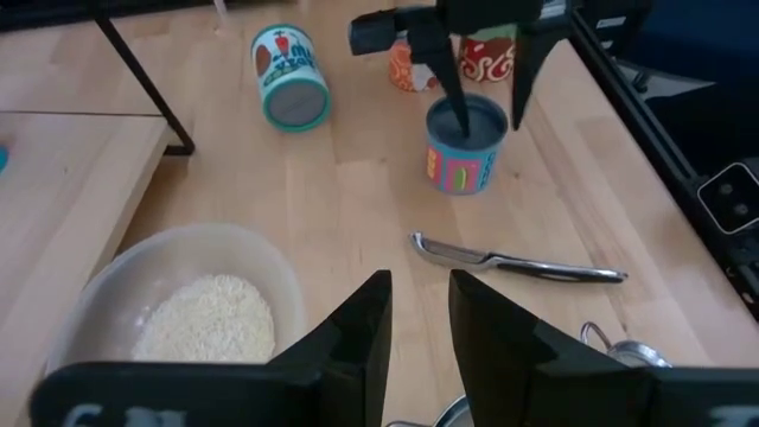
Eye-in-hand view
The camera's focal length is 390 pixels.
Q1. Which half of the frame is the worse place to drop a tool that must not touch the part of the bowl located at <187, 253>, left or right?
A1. left

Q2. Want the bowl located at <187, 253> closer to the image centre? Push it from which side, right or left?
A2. left

